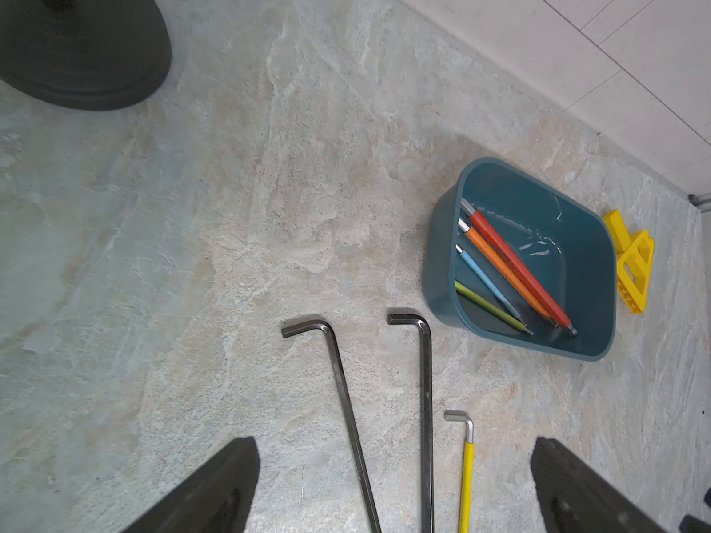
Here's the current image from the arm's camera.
How far does the TCP still need to travel forward to reach the level of the yellow hex key near (451, 415), in centimetres? Answer in JSON.
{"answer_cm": 15.0}
Operator check: the yellow hex key near (451, 415) left or right of TCP? Answer in JSON.
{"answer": "right"}
